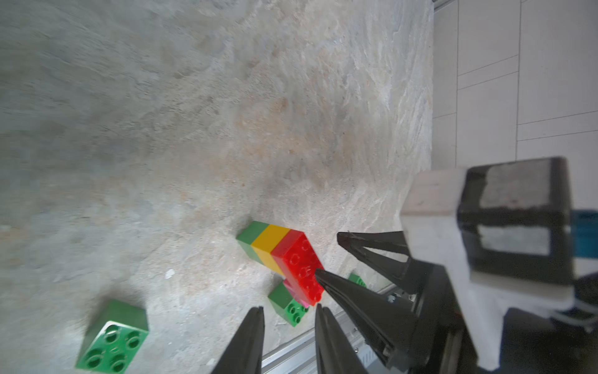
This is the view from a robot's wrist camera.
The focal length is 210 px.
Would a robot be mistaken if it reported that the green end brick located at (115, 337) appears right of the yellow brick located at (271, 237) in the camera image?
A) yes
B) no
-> A)
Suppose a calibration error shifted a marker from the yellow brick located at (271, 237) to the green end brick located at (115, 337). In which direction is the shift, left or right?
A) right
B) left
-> B)
